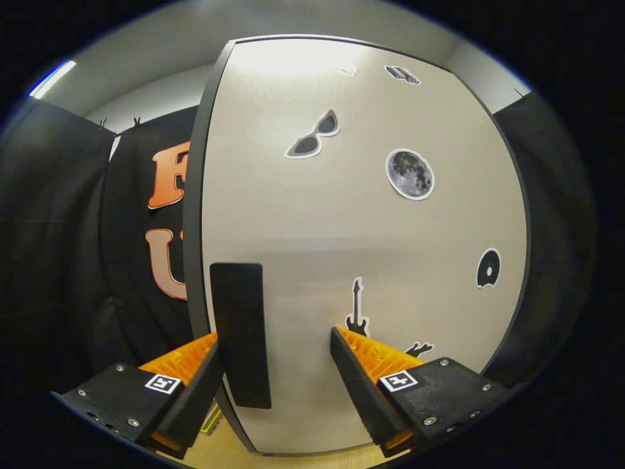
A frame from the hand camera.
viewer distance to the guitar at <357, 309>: 5.4 in
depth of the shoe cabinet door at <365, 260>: 5.5 in
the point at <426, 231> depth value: 5.8 in
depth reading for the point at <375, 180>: 5.7 in
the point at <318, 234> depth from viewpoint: 5.4 in
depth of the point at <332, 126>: 5.8 in
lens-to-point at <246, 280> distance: 4.0 in
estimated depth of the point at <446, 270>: 5.8 in
